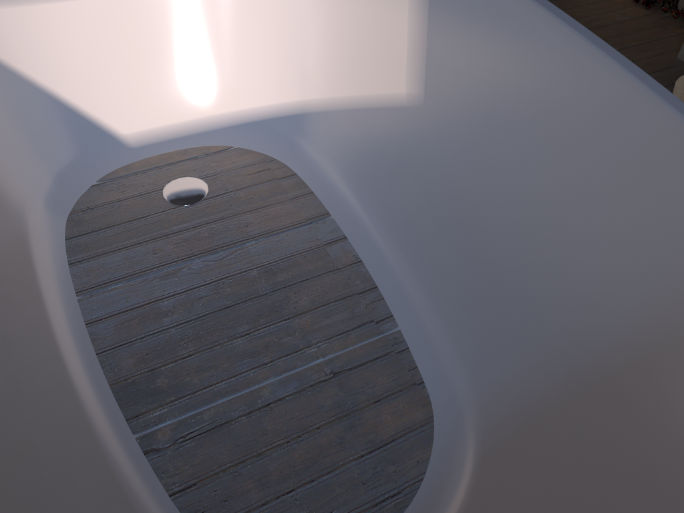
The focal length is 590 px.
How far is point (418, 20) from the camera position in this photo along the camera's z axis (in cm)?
129

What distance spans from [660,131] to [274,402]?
834 millimetres

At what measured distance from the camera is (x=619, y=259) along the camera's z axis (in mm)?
887

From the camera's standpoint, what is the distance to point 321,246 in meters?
1.50

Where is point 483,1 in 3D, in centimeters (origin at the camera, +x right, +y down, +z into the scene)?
(27, -48, 112)

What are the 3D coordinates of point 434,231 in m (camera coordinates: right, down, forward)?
(0.21, -0.06, 1.32)

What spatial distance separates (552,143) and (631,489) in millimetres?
549

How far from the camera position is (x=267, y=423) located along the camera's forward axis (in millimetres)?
1166

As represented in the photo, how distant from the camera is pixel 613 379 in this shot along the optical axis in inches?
34.4

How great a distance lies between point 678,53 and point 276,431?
212 cm

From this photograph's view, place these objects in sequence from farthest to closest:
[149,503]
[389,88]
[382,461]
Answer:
[389,88] → [382,461] → [149,503]

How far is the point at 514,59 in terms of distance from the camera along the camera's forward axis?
42.0 inches

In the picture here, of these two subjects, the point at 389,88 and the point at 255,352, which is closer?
the point at 255,352

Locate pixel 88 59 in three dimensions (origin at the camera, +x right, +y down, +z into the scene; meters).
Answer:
(-0.70, -0.54, 1.63)

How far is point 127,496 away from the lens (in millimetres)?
1023

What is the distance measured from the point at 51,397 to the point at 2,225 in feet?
1.59

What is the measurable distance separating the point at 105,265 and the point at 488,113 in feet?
3.10

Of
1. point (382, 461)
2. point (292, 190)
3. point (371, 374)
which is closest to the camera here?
point (382, 461)

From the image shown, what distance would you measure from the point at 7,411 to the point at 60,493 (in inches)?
5.9

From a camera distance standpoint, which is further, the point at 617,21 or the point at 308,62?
the point at 617,21

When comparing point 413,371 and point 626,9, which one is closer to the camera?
point 413,371

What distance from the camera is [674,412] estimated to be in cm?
74

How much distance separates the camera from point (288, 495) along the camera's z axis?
42.2 inches
